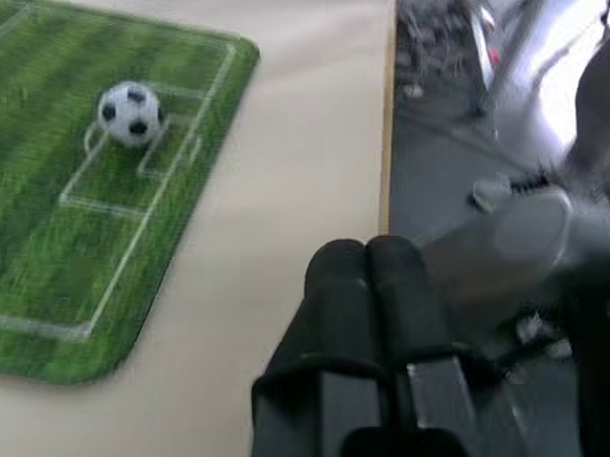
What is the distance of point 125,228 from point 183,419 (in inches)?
2.69

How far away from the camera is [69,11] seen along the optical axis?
0.272 metres

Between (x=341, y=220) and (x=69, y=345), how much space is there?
0.310 feet

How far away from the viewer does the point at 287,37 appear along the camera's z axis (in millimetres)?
278

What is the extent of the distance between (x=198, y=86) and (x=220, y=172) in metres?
0.058

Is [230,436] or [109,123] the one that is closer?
[230,436]

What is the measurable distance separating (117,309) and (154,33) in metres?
0.168

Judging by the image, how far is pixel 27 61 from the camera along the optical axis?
23.5 cm

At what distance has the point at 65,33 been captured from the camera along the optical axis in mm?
255

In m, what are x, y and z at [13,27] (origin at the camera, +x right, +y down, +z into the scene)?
(-0.139, -0.097, 0.255)

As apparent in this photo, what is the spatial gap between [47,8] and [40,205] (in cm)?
15.0

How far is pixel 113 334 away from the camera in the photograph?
14.3 centimetres

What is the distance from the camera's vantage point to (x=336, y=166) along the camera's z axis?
0.207 meters

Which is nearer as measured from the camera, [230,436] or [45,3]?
[230,436]

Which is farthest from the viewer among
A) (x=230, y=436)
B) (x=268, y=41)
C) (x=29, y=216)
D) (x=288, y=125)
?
(x=268, y=41)

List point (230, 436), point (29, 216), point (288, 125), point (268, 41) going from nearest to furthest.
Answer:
point (230, 436)
point (29, 216)
point (288, 125)
point (268, 41)

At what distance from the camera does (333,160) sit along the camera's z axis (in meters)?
0.209

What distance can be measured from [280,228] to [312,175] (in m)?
0.032

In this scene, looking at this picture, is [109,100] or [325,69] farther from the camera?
[325,69]

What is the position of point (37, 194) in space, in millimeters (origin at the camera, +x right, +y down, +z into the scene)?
(-90, -12, 178)

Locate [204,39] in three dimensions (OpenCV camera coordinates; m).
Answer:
(-0.050, -0.095, 0.265)

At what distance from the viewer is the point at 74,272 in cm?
15.6

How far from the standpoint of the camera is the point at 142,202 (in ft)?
0.589
